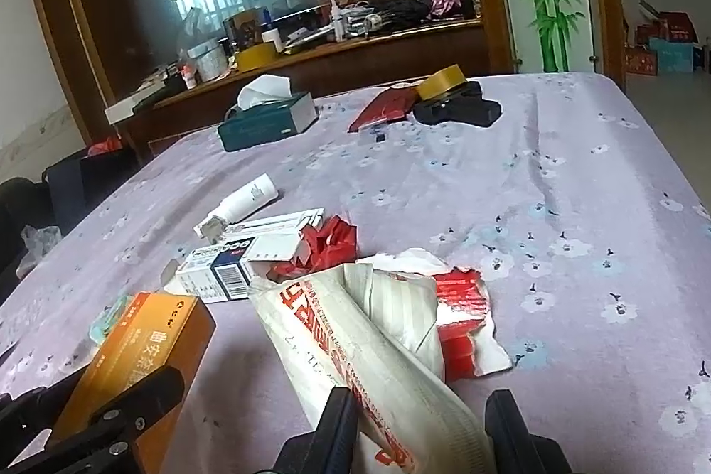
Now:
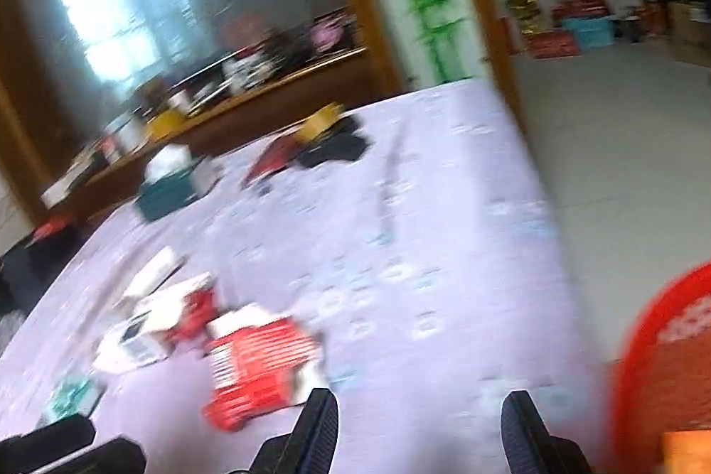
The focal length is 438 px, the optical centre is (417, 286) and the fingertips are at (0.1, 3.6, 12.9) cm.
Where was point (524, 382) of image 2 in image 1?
out of view
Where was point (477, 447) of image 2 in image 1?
[699, 444]
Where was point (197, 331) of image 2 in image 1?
[324, 269]
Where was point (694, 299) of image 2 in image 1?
out of view
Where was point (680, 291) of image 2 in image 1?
out of view
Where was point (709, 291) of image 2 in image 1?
out of view
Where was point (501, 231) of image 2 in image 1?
[679, 227]
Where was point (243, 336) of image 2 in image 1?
[420, 283]
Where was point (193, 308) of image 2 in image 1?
[321, 243]
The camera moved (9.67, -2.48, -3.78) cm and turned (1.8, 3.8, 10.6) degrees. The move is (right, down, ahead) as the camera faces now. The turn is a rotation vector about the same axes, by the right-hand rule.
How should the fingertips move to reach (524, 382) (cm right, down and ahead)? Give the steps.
Same point in image 1: out of view, so can't triangulate
Estimated depth ≈ 21.9 cm
Right of the camera ≈ 5.6 cm
Down from the camera ≈ 5.0 cm
Offset = (right, down, depth) − fingertips = (5.6, 5.0, 21.9) − (0.1, 3.6, 12.9) = (5.5, 1.4, 9.0) cm
Is that point where the fingertips would close? no
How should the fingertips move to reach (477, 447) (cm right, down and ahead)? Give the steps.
Same point in image 1: (699, 444)
Lens distortion: too large to triangulate
Estimated depth ≈ 20.0 cm
Right of the camera ≈ 2.9 cm
Down from the camera ≈ 7.8 cm
Offset = (right, down, depth) − fingertips = (2.9, 7.8, 20.0) − (0.1, 3.6, 12.9) = (2.8, 4.2, 7.1) cm
Is that point where the fingertips would close? no
